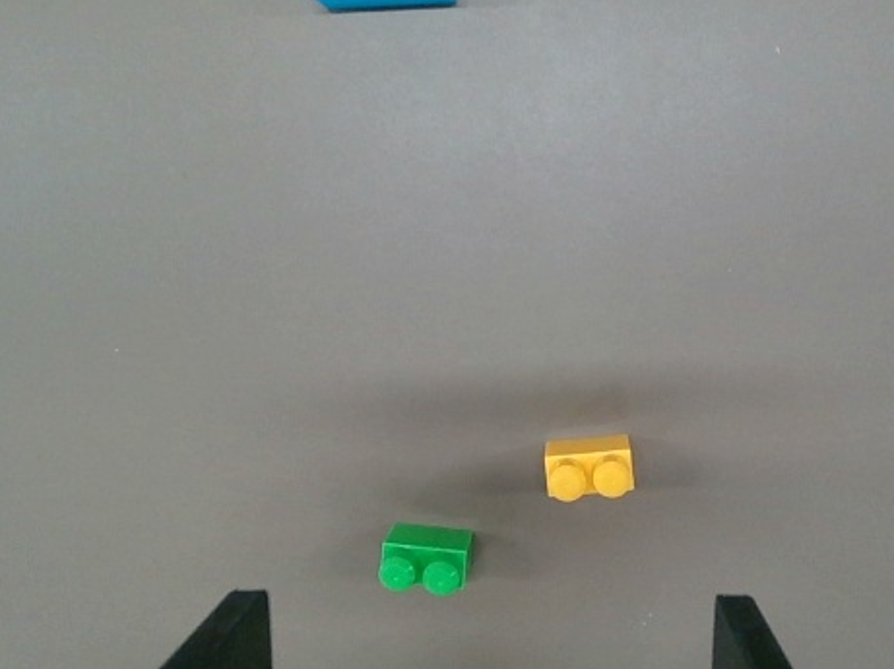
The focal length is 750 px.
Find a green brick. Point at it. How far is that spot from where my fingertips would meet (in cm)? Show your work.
Where the fingertips would meet: at (496, 610), depth ≈ 16.4 cm
Green brick: at (427, 555), depth ≈ 53.0 cm
Forward = object depth - fingertip depth = 53.0 - 16.4 = 36.6 cm
Right of the fingertips ≈ -7.1 cm
Down from the fingertips ≈ 10.0 cm
Straight-line distance = sqrt(forward^2 + right^2 + down^2) = sqrt(36.6^2 + (-7.1)^2 + 10.0^2) = 38.6 cm
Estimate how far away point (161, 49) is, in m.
0.523
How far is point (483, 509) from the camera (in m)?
0.582
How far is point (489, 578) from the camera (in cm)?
59.3
